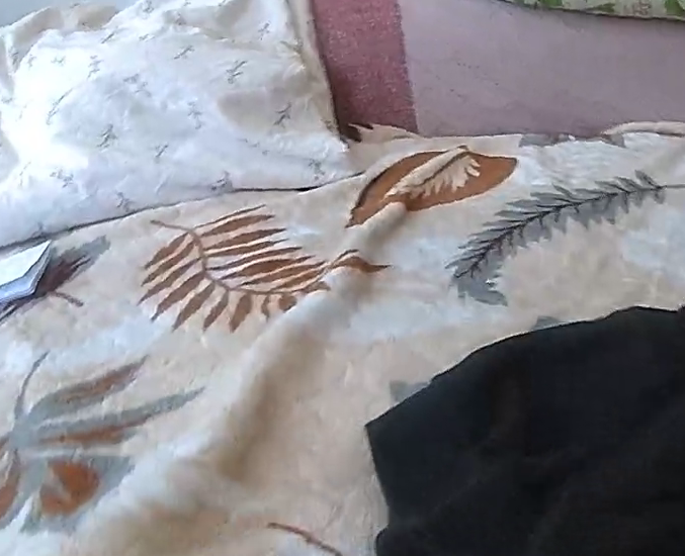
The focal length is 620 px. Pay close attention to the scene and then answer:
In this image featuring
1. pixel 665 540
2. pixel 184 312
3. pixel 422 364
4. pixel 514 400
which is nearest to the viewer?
pixel 665 540

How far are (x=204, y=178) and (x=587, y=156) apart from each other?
33.0 cm

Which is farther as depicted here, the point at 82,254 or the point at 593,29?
the point at 593,29

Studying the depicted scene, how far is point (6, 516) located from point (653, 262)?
0.389 metres

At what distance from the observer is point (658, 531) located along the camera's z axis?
17.2cm

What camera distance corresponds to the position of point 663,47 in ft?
1.844

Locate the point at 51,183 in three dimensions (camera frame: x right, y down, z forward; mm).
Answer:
(-231, -85, 458)

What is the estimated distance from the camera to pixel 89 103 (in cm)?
47.5

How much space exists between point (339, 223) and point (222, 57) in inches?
7.48

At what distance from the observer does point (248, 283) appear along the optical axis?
38.0cm

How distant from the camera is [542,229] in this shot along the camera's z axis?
0.408 m

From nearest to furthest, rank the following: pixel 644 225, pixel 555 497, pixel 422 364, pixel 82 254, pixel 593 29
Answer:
pixel 555 497 → pixel 422 364 → pixel 644 225 → pixel 82 254 → pixel 593 29

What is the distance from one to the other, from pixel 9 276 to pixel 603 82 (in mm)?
567

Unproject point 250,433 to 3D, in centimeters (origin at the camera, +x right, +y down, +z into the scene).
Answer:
(-3.9, 6.4, 25.5)

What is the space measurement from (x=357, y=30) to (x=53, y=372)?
433 mm

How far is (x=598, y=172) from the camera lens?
19.43 inches

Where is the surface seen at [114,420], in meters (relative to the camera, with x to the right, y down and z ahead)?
(-0.111, 0.065, 0.282)

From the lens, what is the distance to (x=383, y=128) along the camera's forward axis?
0.596 metres

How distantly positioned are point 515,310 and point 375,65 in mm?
349

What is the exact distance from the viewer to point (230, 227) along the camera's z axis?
0.446 metres

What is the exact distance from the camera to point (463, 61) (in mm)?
581

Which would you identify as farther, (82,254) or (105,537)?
(82,254)
